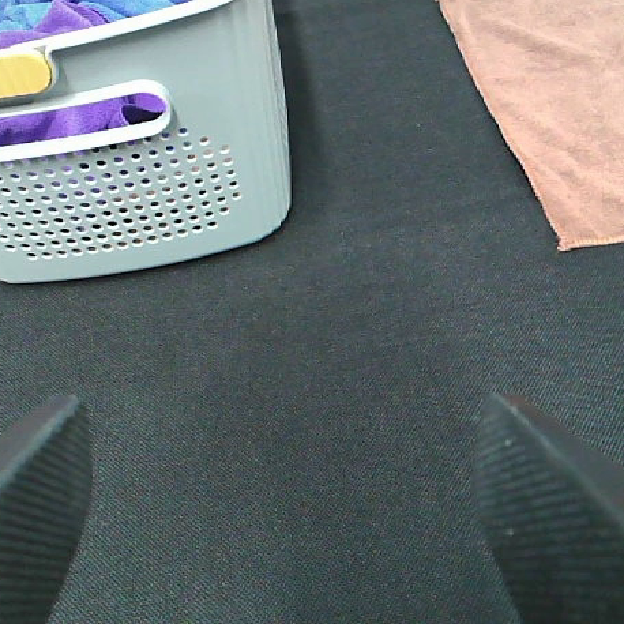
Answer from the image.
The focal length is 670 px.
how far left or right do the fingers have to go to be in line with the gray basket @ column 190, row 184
left by 5.2 centimeters

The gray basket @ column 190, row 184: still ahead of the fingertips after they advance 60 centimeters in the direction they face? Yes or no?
no

